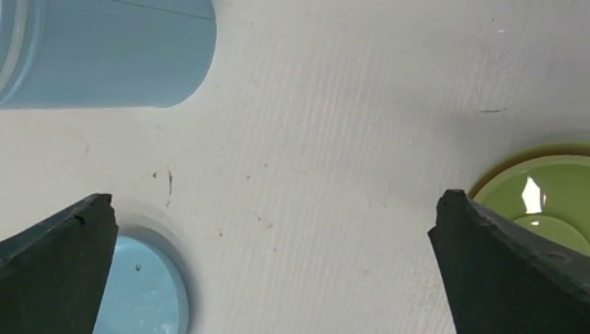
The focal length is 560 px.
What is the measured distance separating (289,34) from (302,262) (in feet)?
0.47

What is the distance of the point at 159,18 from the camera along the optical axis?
1.061 feet

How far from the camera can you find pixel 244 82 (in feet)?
1.20

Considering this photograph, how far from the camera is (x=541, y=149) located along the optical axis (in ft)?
0.90

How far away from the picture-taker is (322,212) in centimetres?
34.4

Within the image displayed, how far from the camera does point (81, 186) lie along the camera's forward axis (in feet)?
1.51

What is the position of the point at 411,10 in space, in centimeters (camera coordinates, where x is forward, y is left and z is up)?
(30.3, -6.4, 8.6)

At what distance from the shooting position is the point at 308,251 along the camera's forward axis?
1.155 ft

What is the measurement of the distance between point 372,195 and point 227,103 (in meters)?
0.12

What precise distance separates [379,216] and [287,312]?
0.09m

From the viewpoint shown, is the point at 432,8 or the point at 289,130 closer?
the point at 432,8

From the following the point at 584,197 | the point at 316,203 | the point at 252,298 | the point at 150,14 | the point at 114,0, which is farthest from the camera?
the point at 252,298

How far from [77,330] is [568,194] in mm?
228

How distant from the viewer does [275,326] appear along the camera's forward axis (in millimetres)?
371

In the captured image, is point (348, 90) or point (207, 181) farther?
point (207, 181)

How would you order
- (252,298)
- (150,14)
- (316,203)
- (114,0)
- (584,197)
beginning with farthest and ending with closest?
(252,298)
(316,203)
(150,14)
(114,0)
(584,197)

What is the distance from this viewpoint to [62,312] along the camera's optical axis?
0.368 feet

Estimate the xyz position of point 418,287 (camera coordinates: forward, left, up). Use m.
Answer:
(0.317, -0.069, -0.067)

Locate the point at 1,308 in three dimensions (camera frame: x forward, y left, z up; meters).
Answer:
(0.088, 0.047, -0.023)

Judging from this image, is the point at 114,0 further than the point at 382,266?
No

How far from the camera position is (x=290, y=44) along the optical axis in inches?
13.52

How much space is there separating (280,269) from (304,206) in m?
0.05

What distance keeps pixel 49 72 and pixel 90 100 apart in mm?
48
